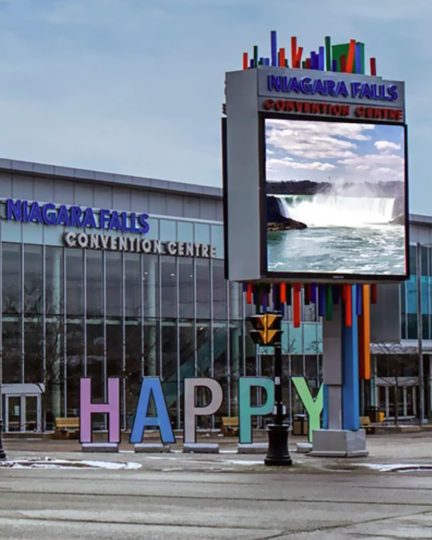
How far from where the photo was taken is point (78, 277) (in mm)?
62438

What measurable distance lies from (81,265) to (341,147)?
32514mm

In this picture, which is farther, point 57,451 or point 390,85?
point 57,451

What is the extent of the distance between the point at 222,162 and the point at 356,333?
258 inches

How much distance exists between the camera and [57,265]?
6166cm

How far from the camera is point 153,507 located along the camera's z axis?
56.6ft

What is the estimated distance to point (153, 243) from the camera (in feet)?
216

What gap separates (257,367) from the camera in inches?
2790

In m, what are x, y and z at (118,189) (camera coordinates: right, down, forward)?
(-5.62, -4.67, 65.44)

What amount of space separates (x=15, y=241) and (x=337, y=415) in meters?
31.2

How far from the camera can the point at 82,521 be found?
50.2 ft

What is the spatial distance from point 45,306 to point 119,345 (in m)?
5.48

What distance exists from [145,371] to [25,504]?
4709cm

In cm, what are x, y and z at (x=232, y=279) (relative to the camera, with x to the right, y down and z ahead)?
(45, 25, 3094)

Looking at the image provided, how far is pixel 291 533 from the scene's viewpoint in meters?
13.9

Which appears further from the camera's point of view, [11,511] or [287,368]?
[287,368]

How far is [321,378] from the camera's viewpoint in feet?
243

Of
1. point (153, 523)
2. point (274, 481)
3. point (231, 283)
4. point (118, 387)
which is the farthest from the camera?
point (231, 283)

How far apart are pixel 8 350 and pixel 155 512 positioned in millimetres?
44263

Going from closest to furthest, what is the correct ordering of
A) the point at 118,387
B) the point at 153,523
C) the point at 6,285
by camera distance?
the point at 153,523, the point at 118,387, the point at 6,285

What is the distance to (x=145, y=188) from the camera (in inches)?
2616

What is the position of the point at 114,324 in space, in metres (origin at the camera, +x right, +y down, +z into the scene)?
(-5.73, 3.05, 63.88)
